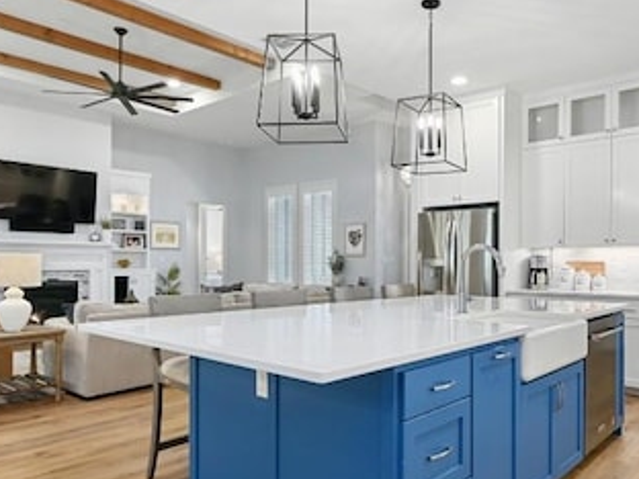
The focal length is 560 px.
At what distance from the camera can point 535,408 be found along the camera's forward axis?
94.3 inches

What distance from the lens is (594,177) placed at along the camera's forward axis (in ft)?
17.0

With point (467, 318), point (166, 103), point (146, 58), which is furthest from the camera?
point (166, 103)

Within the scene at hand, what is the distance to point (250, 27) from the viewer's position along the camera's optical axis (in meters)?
4.45

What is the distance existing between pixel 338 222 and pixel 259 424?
634 cm

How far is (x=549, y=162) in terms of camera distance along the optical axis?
5.54 m

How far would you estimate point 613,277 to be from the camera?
5.29 meters

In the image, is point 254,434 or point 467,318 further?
point 467,318

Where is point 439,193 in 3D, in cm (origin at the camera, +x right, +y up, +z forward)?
(133, 49, 608)

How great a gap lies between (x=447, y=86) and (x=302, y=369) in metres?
4.83

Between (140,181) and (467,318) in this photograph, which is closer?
(467,318)

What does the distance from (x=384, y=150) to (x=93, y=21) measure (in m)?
3.87

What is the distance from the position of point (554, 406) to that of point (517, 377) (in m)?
0.50

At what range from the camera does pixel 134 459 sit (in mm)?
3208

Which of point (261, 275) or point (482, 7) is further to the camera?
point (261, 275)

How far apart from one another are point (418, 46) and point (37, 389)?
428 centimetres

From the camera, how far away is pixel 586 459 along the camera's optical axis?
3.02 metres

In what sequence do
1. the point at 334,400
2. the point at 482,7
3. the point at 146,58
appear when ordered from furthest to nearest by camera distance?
the point at 146,58
the point at 482,7
the point at 334,400

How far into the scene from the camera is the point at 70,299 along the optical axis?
25.6 feet

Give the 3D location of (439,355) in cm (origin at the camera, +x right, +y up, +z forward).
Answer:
(39, -37, 176)

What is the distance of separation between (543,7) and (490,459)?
315cm

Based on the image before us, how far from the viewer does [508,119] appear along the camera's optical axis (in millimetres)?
5583

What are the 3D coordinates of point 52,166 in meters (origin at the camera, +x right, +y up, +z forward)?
(-3.44, 0.92, 7.71)
